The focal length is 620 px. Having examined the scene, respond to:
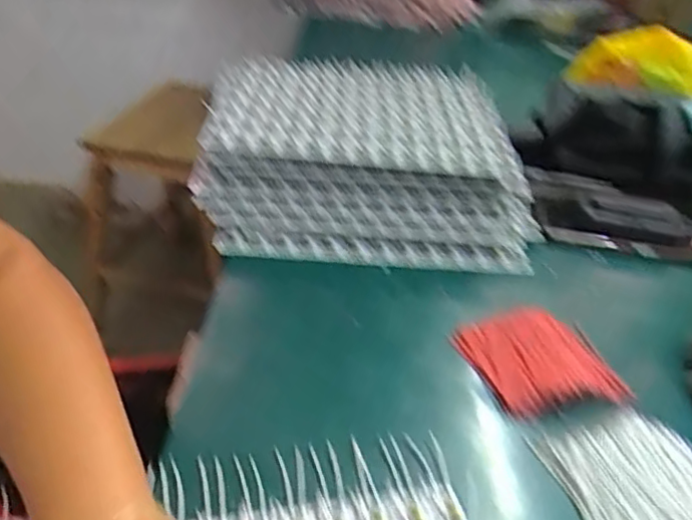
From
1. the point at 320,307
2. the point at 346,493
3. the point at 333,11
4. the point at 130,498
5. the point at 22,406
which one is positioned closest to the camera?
the point at 130,498

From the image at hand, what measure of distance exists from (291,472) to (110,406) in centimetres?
11.4

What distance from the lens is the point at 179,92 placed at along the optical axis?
1457 millimetres

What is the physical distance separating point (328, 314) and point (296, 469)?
15.0cm

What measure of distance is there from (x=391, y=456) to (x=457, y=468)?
0.140ft

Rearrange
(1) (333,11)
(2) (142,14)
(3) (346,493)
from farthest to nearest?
(2) (142,14)
(1) (333,11)
(3) (346,493)

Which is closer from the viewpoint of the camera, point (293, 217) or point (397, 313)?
point (397, 313)

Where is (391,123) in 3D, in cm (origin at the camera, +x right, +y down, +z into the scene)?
(4.6, -13.8, 62.7)

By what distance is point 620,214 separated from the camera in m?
0.633

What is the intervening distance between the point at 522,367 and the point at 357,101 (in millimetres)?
350

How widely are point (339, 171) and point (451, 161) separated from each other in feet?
0.356

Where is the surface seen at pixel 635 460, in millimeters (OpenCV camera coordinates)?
(180, 124, 385)

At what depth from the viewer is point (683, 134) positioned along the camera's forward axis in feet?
2.074

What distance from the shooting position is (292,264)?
548 mm

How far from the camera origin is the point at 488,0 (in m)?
1.185

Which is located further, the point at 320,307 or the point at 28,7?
the point at 28,7

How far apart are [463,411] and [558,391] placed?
6.9 cm

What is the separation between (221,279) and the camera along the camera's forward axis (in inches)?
21.45

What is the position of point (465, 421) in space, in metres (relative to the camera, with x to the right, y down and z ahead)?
(0.083, 0.111, 0.427)

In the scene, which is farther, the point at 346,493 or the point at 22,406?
the point at 346,493

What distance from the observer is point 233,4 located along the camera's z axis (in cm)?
124.8

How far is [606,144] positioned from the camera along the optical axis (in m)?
0.691

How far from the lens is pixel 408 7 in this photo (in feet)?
3.732
